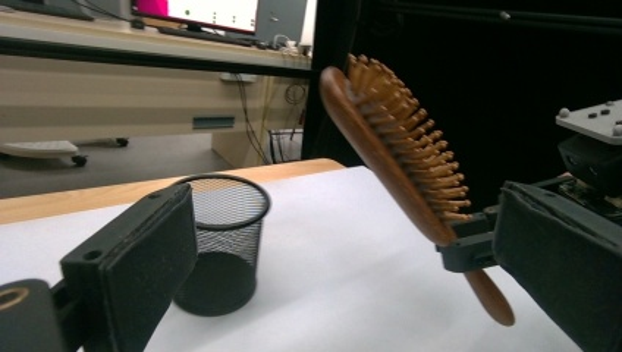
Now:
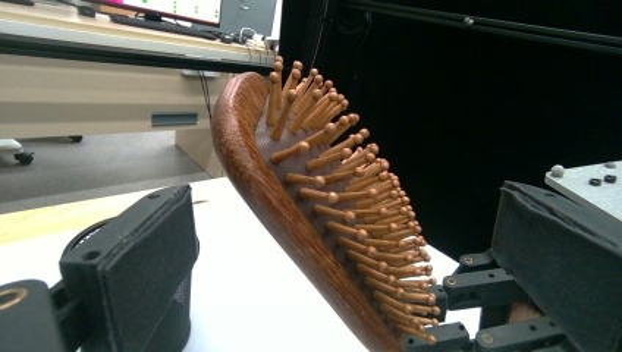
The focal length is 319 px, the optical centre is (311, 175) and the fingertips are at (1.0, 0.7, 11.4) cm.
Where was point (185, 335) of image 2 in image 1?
[249, 293]
